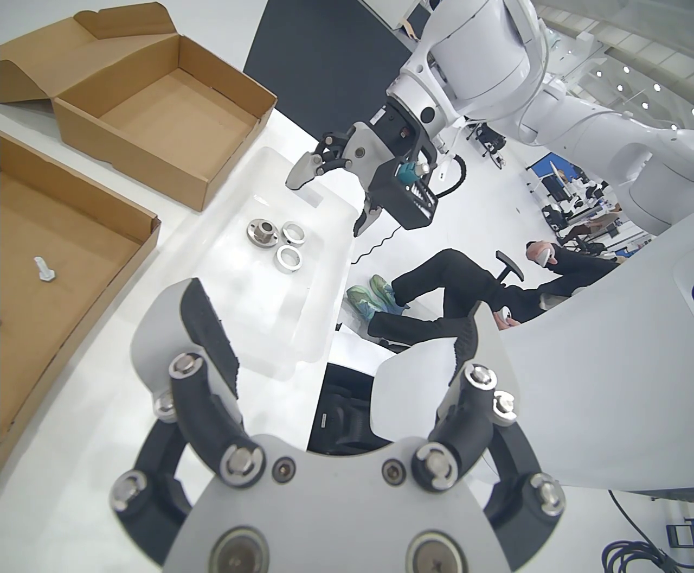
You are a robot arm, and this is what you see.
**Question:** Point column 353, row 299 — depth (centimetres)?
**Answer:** About 139.5 centimetres.

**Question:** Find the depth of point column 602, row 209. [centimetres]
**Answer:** Roughly 491.0 centimetres from the viewpoint.

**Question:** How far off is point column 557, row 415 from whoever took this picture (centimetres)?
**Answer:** Somewhere near 27.8 centimetres.

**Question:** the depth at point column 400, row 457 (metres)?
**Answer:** It's about 0.061 metres away.

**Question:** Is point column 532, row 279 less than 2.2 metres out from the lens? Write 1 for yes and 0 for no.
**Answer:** 0

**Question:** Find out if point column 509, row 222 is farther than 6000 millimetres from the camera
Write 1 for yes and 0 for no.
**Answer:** 0

